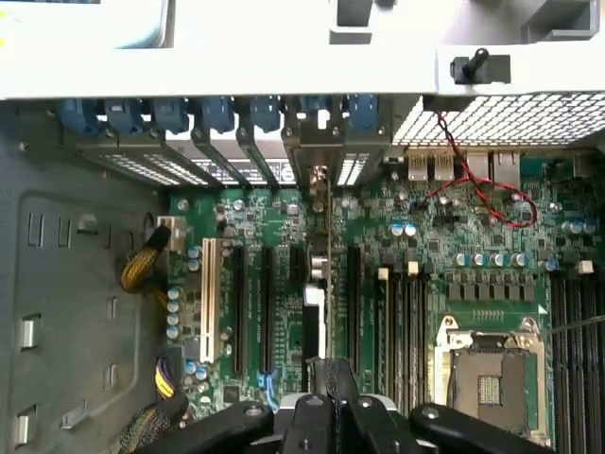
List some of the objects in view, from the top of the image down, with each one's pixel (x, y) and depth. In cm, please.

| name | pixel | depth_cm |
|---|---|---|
| blue plastic clip | [308, 103] | 16.1 |
| blue plastic clip | [363, 109] | 15.0 |
| blue plastic clip | [265, 113] | 15.3 |
| blue plastic clip | [217, 113] | 15.4 |
| blue plastic clip | [170, 114] | 15.6 |
| blue plastic clip | [77, 115] | 15.6 |
| blue plastic clip | [125, 116] | 15.6 |
| black memory slot | [354, 255] | 26.6 |
| metal slot cover | [211, 264] | 26.2 |
| black memory slot | [239, 272] | 26.9 |
| green motherboard | [443, 301] | 26.5 |
| blue capacitor | [172, 305] | 26.6 |
| black memory slot | [267, 308] | 27.0 |
| blue capacitor | [172, 332] | 26.5 |
| black memory slot | [575, 340] | 25.6 |
| blue capacitor | [190, 367] | 26.4 |
| blue capacitor | [201, 372] | 26.5 |
| black memory slot | [561, 421] | 25.5 |
| black cable bundle | [153, 421] | 19.8 |

